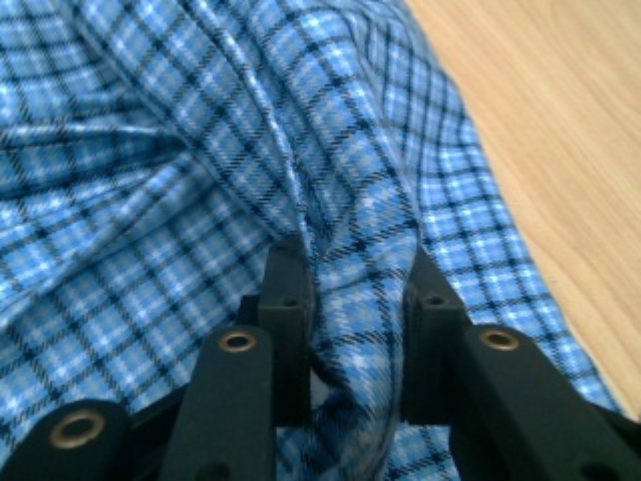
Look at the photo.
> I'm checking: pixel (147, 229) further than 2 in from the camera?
Yes
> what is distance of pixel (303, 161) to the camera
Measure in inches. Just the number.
3.7
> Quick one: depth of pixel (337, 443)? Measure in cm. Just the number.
7.8
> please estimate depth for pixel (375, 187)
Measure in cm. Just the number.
8.5
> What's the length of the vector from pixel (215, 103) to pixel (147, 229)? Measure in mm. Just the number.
34
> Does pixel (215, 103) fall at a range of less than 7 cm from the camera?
No
